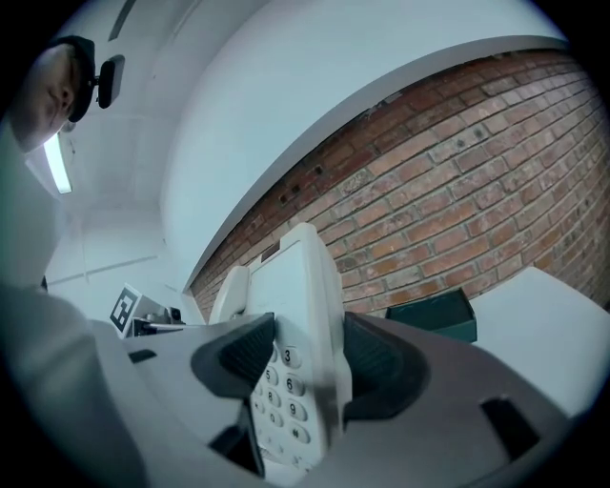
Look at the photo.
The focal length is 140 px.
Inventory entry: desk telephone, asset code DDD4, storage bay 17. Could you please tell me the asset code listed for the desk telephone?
The asset code listed for the desk telephone is DDD4.
Give the 3D distance separating the spot at <257, 186> and the box seen at <431, 315>. Reply in plain English.
I'd say 70.6 centimetres.
Please compute the straight-line distance between the spot at <362, 129> and the spot at <383, 311>. Reply in plain English.
Around 63.7 centimetres, point to point.
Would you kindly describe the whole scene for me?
A gripper with dark ridged fingers is positioned around a pale telephone with a numbered keypad. Behind it are a brick wall, a dark green box and a white surface, with a black-and-white square marker off to the left. A person wearing dark headgear is partly visible at the upper left, near a bright ceiling light.
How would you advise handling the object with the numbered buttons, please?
Grip its sides gently, avoiding the buttons
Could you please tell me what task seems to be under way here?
Gripping or moving a corded-style telephone
